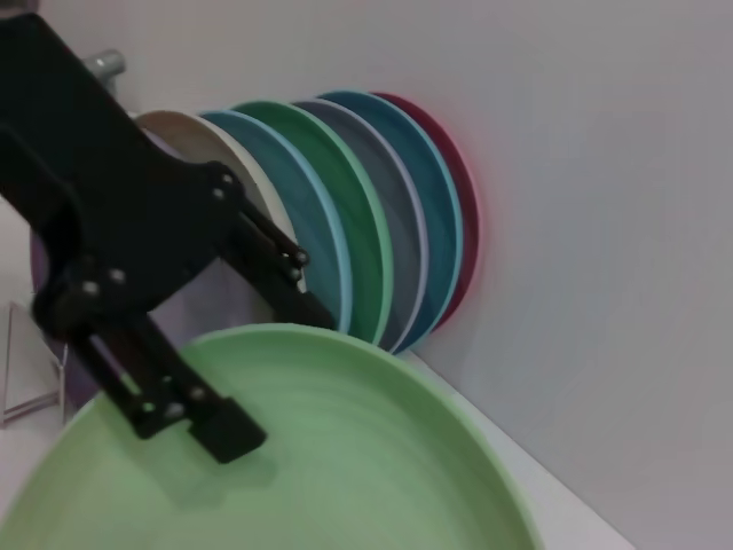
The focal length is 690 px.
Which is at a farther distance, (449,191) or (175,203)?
(449,191)

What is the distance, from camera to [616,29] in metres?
0.395

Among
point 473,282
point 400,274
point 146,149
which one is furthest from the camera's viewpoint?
point 473,282

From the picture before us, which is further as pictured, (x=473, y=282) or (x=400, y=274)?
(x=473, y=282)

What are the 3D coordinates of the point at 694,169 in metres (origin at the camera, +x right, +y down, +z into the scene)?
(0.177, -0.059, 0.386)

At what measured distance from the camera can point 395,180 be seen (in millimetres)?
432

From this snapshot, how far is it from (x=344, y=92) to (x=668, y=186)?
0.731ft

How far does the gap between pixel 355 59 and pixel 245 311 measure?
0.919 feet

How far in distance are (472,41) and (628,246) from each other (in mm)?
168

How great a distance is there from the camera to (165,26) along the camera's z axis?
2.284 feet

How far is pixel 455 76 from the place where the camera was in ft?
1.564

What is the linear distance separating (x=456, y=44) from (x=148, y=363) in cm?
33.1

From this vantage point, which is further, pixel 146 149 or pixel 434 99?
pixel 434 99

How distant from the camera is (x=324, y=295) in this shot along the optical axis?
1.251ft

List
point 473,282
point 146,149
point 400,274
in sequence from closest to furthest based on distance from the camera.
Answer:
1. point 146,149
2. point 400,274
3. point 473,282

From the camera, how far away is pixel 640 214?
0.414 metres

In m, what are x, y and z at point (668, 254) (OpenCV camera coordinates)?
(0.172, -0.013, 0.409)

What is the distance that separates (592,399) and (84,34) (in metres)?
0.696

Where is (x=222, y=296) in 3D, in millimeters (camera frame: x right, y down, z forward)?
(-72, 9, 329)

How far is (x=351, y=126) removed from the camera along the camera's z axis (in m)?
0.441

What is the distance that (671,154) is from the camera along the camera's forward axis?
393 millimetres

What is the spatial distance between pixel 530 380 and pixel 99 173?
1.197 feet

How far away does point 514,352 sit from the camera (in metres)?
0.506
